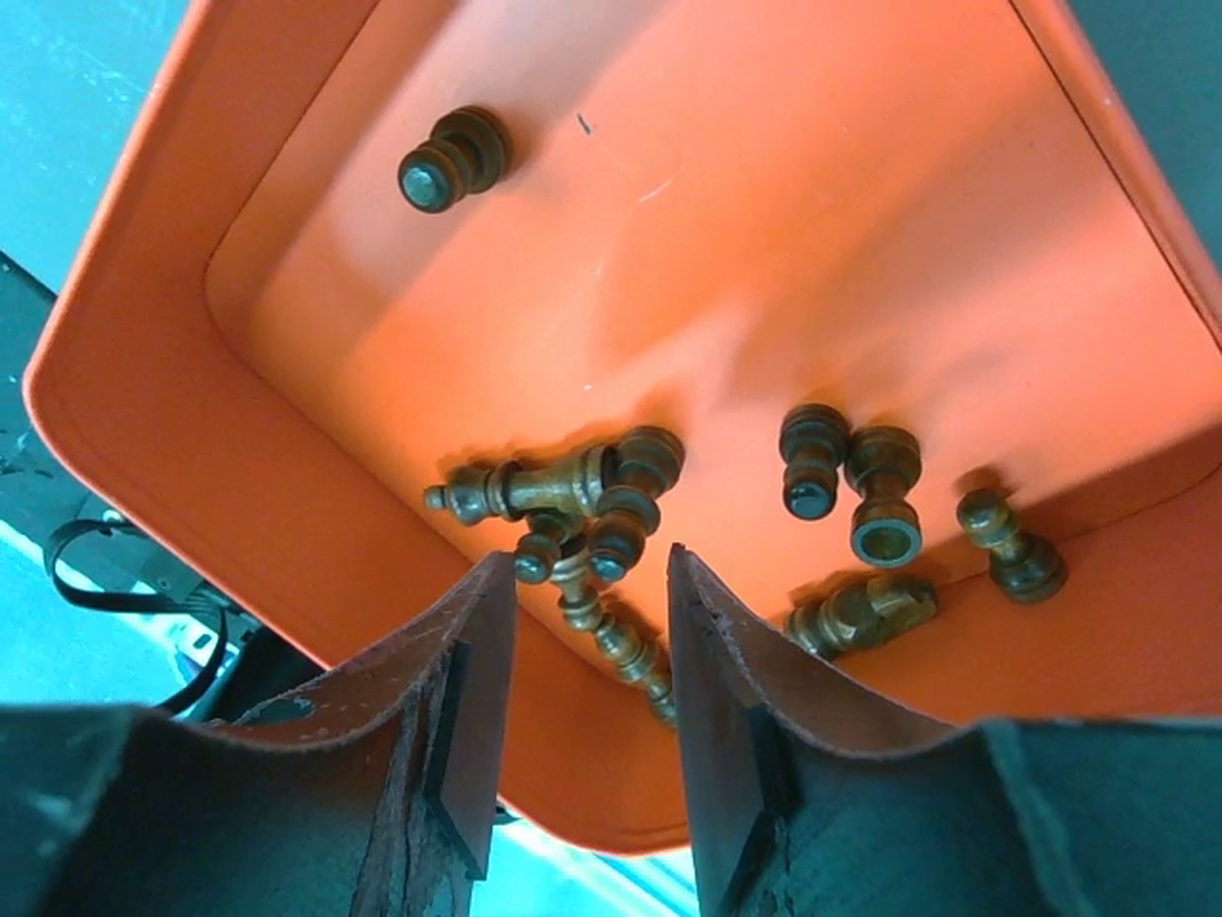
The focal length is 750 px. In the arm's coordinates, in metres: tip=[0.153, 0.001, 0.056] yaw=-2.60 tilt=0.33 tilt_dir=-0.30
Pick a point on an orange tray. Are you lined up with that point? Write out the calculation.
Orange tray: pixel (881, 209)
Going straight down, the gripper lands at: (616, 495)
Gap right in the picture ≈ 0.046 m
Gap up in the picture ≈ 0.061 m
Picture right, in the arm's axes = (cos(yaw), sin(yaw)) = (cos(-2.60), sin(-2.60)) = (-0.857, -0.516)
Picture up, in the arm's axes = (-sin(yaw), cos(yaw)) = (0.516, -0.857)
Move = gap right × picture right + gap up × picture up = 0.046 × (-0.857, -0.516) + 0.061 × (0.516, -0.857) = (-0.008, -0.076) m
New position = tip + move = (0.153, 0.001) + (-0.008, -0.076) = (0.145, -0.075) m
Distance to move = √((-0.008)² + (-0.076)²) = 0.076 m
Lined up (within 0.02 m)? 0.076 ≥ 0.02, so no
